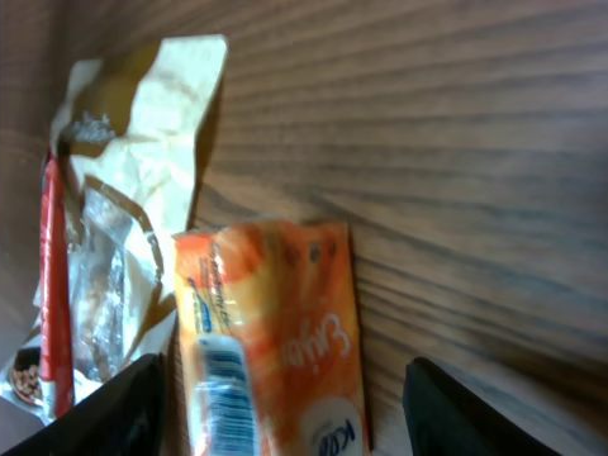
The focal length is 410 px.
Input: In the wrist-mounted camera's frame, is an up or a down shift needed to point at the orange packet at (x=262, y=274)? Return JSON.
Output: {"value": "up"}
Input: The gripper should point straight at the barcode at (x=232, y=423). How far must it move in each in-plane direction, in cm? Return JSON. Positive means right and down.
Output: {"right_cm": -1.3, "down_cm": 1.1}
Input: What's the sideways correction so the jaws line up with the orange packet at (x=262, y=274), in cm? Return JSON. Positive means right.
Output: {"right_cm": -0.6}
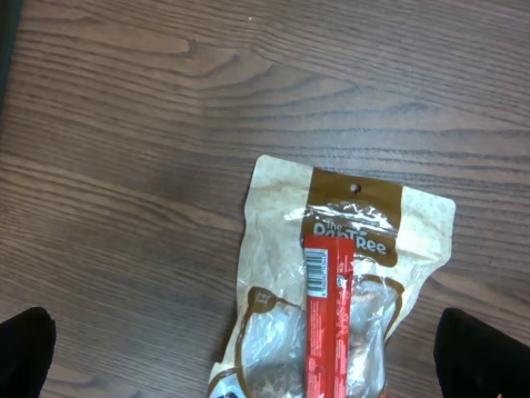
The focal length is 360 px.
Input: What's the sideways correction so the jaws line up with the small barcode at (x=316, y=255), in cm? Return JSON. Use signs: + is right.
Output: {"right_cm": 5.4}
